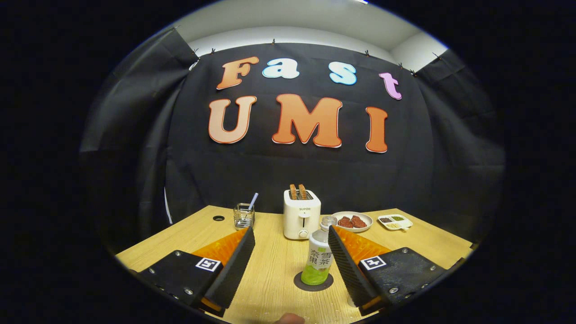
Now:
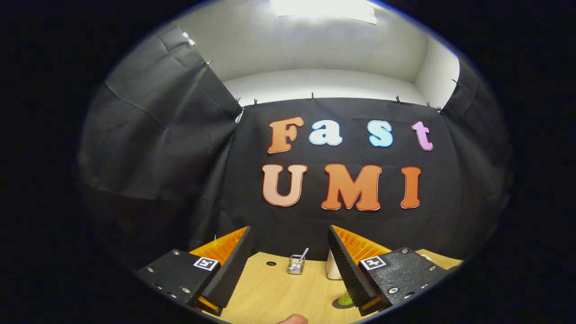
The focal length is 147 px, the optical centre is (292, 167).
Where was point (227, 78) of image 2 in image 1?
[190, 39]
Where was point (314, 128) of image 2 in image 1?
[269, 65]
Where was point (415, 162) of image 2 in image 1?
[381, 105]
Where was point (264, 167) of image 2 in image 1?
[211, 104]
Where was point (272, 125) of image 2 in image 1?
[225, 65]
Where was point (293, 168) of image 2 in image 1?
[241, 100]
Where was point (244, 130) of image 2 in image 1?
[195, 75]
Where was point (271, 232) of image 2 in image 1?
[218, 176]
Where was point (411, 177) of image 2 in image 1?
[376, 118]
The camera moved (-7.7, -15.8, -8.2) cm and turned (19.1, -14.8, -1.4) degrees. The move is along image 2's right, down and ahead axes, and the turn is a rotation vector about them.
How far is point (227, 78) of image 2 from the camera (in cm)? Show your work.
In image 1: (190, 39)
Lens distortion: too large to triangulate
Estimated depth ≈ 194.4 cm
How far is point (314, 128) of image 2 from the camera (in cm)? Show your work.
In image 1: (269, 65)
Lens distortion: too large to triangulate
Estimated depth ≈ 101.3 cm
